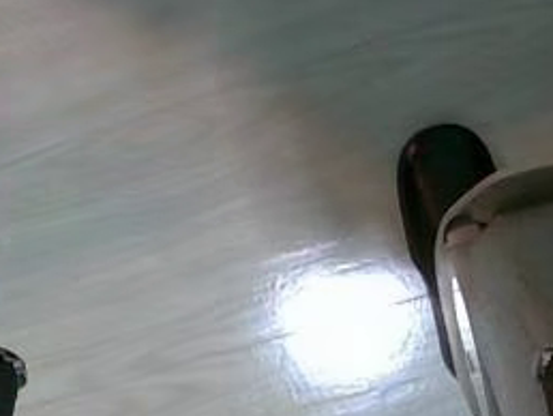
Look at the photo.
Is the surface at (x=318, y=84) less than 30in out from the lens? yes
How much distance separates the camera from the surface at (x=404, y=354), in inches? 25.5in
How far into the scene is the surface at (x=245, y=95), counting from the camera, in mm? 621mm
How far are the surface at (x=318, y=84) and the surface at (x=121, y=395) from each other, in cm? 27.4cm
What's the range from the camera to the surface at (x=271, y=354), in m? 0.650m
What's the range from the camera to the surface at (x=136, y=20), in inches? 24.2in
